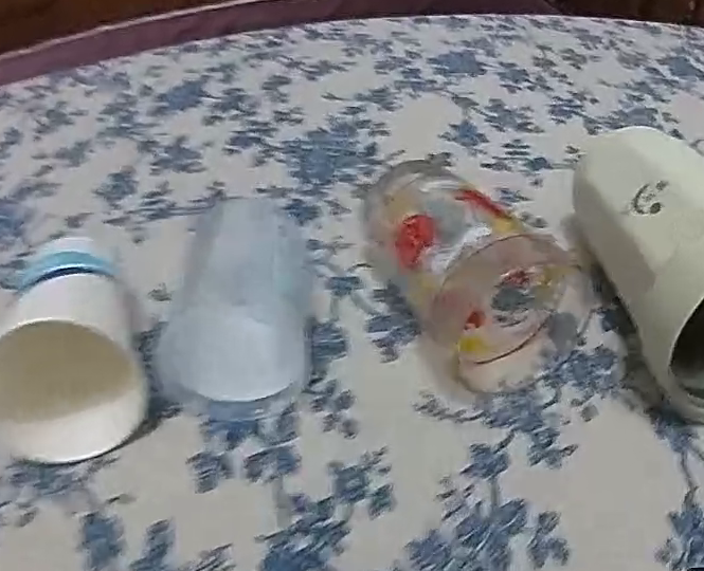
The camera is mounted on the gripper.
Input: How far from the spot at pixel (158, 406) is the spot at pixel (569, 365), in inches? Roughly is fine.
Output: Roughly 7 in.
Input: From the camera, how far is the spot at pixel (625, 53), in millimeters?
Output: Around 575 mm.
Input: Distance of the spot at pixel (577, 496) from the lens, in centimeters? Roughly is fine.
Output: That's 22 cm.
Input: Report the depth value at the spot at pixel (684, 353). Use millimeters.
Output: Maybe 249 mm.
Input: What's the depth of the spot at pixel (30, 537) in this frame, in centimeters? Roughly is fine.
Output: It's about 22 cm away.
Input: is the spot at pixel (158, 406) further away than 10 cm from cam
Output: Yes.
